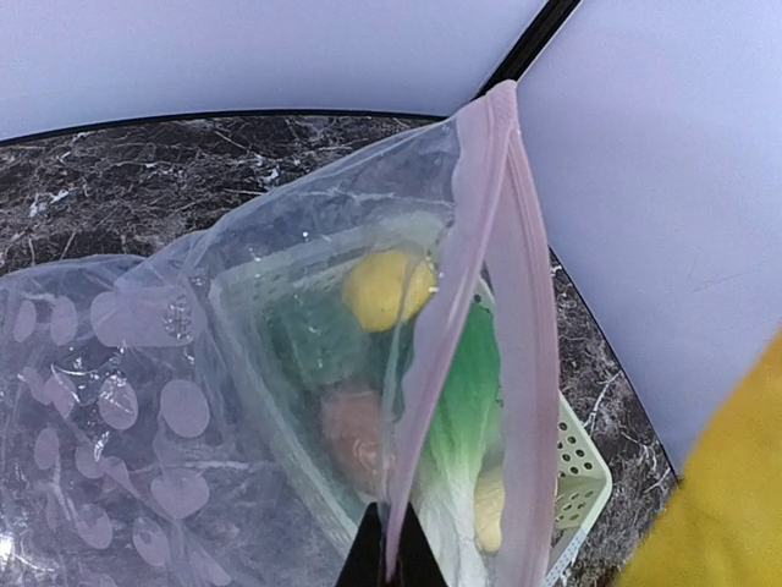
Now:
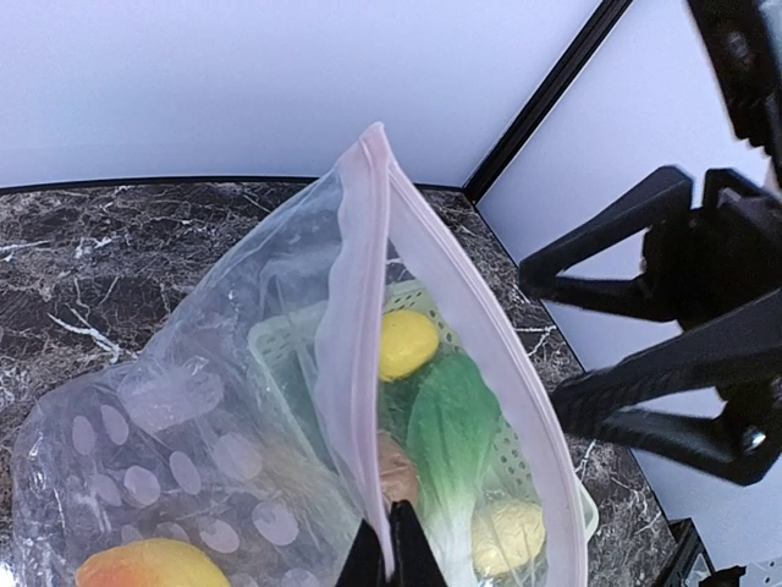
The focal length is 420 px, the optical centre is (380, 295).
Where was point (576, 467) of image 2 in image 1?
[584, 422]
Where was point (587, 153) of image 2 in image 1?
[593, 82]
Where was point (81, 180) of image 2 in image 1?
[36, 132]
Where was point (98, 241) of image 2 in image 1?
[54, 195]
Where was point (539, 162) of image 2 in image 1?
[541, 90]
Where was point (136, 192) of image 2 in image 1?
[96, 138]
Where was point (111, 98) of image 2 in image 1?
[62, 39]
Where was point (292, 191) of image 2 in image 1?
[269, 124]
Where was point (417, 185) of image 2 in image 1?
[408, 115]
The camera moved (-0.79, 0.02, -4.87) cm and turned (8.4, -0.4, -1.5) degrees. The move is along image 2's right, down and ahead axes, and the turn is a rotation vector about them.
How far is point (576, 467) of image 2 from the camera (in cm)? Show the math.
Match in image 1: (584, 422)
Lens distortion: too large to triangulate
Estimated depth ≈ 45.5 cm
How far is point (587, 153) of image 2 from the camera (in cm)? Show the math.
Match in image 1: (593, 82)
Lens distortion: too large to triangulate
Estimated depth ≈ 61.0 cm
